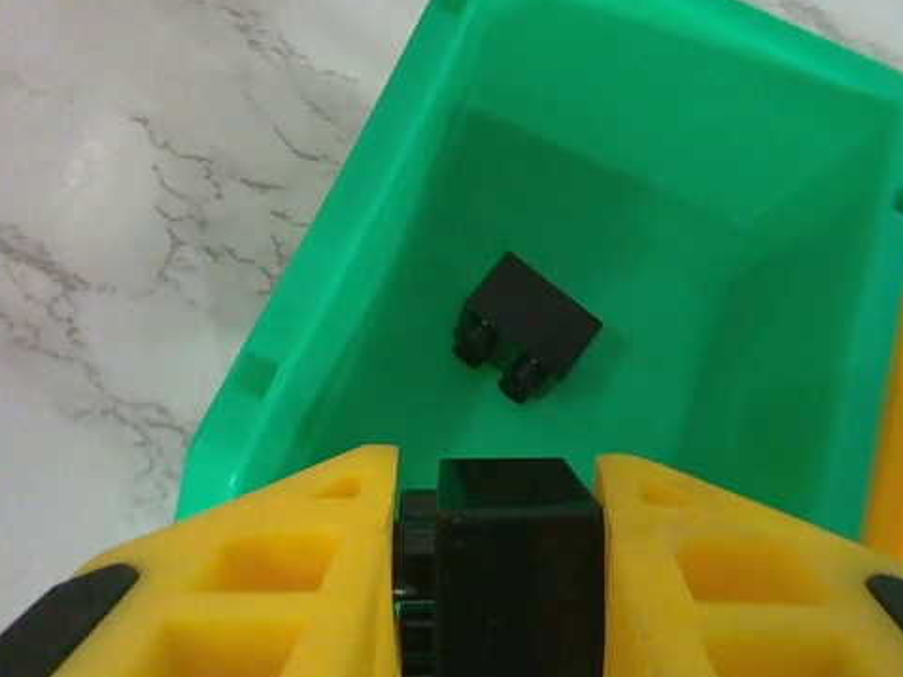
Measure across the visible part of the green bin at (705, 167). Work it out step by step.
Real size ≈ 11.8 cm
Edges: (329, 197), (874, 446)
Size in pixels = √((874 - 329)² + (446 - 197)²) = 599 px
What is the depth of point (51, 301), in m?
0.202
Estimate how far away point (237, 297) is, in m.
0.211
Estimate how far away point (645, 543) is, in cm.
6.9
